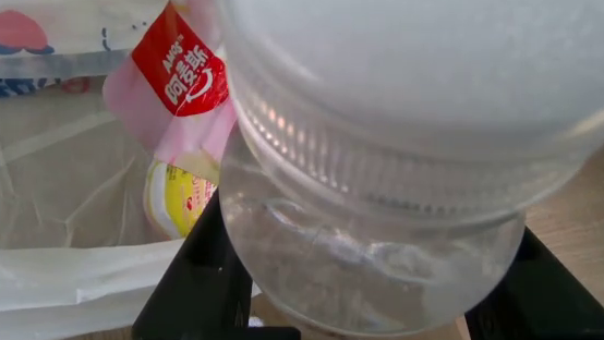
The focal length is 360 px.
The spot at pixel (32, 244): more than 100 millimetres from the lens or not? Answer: Yes
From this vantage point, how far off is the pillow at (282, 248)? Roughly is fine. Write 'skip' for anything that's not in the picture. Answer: skip
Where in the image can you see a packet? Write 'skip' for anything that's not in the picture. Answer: (179, 77)
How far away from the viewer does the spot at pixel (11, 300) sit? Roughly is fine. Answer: 125 millimetres
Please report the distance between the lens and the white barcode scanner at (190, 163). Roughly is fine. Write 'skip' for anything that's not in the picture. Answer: skip
